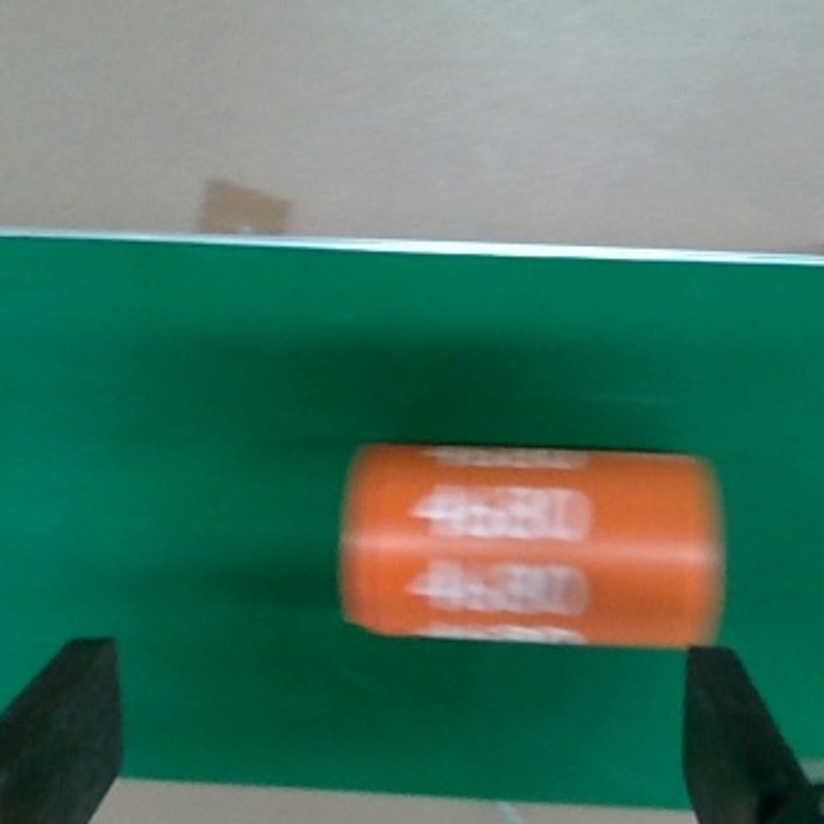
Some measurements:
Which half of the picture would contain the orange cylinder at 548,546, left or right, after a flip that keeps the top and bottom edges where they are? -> left
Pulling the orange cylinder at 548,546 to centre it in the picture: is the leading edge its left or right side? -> left
